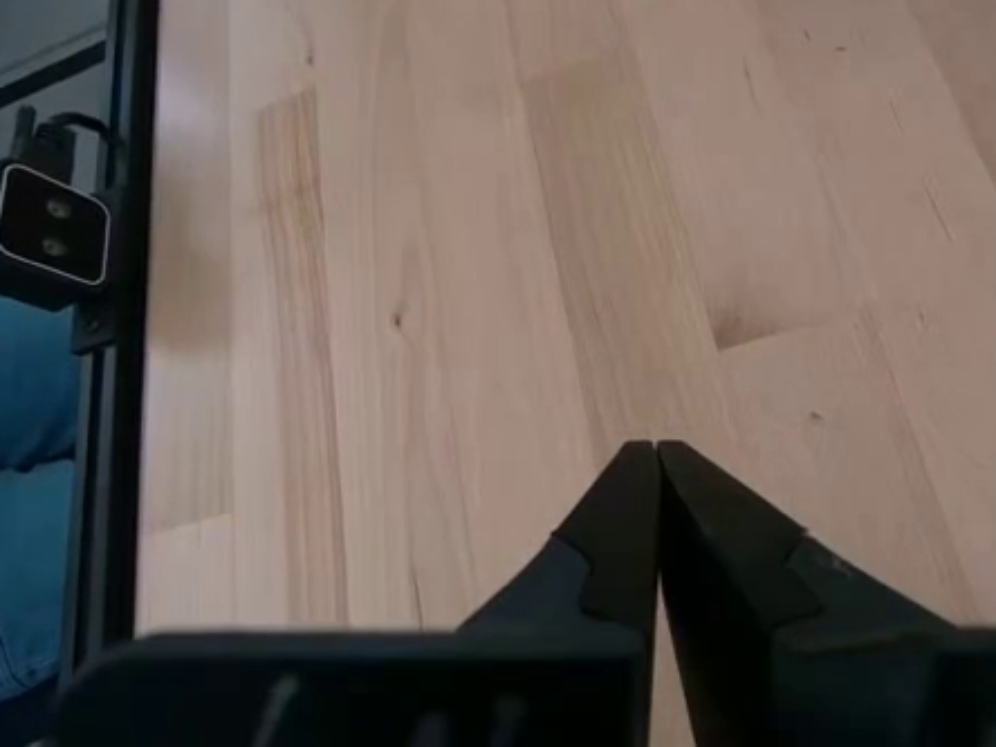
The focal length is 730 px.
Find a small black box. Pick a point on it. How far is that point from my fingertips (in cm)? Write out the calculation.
Where the fingertips would meet: at (663, 467), depth ≈ 10.9 cm
Small black box: at (28, 227), depth ≈ 28.4 cm
Forward = object depth - fingertip depth = 28.4 - 10.9 = 17.5 cm
Right of the fingertips ≈ -23.4 cm
Down from the fingertips ≈ -6.4 cm
Distance = √(forward² + right² + down²) = √(17.5² + (-23.4)² + (-6.4)²) = 29.9 cm
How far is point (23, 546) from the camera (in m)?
0.585
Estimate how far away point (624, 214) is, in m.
0.257
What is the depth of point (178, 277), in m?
0.316
